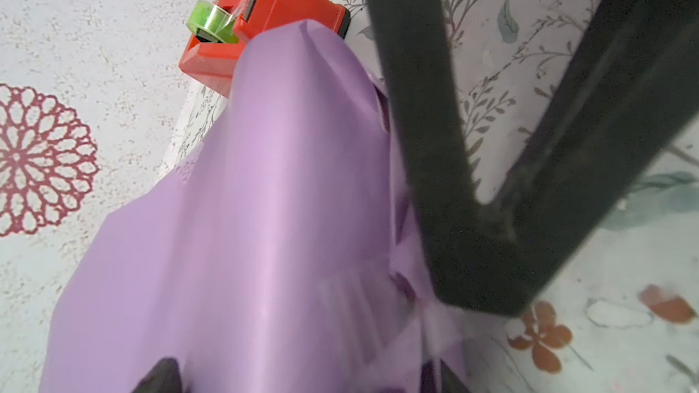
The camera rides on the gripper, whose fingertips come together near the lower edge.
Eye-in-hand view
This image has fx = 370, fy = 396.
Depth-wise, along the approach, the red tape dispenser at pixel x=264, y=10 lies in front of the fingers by 17.2 centimeters.
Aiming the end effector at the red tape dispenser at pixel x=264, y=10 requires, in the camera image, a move up.
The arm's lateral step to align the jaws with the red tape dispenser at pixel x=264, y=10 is 2.7 centimeters to the left.
